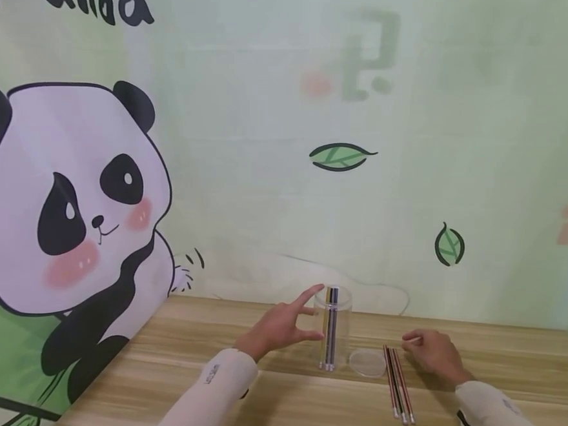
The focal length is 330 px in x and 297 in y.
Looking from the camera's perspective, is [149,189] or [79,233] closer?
[79,233]

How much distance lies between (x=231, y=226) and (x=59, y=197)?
39.5 centimetres

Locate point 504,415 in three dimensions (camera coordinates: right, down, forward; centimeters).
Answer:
(28.6, 29.1, 43.3)

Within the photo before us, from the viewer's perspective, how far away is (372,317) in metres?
0.859

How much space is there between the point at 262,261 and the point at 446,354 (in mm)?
451

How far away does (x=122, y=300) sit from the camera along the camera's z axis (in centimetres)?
70.5

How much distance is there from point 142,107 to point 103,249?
0.331m

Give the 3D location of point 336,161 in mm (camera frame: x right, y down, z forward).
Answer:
(115, -124, 726)

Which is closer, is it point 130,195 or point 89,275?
point 89,275

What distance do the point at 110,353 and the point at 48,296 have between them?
0.954 feet

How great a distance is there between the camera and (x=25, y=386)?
19.30 inches

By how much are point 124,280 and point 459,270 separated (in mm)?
754

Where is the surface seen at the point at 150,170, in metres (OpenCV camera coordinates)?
(-0.301, -0.107, 0.754)

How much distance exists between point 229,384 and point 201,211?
1.561ft

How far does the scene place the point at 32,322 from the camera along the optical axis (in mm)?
477

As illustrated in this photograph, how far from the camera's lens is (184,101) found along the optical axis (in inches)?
27.69

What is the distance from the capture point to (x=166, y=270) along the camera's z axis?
2.920 feet

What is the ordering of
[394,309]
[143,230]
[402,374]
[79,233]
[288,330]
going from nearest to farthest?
[79,233] → [288,330] → [402,374] → [143,230] → [394,309]

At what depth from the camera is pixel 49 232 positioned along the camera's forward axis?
1.519 feet

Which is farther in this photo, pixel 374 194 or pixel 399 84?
pixel 374 194

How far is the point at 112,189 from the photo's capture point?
638 millimetres

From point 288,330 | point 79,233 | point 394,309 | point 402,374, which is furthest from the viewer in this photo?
point 394,309

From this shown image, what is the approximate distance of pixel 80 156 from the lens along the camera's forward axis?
22.35 inches
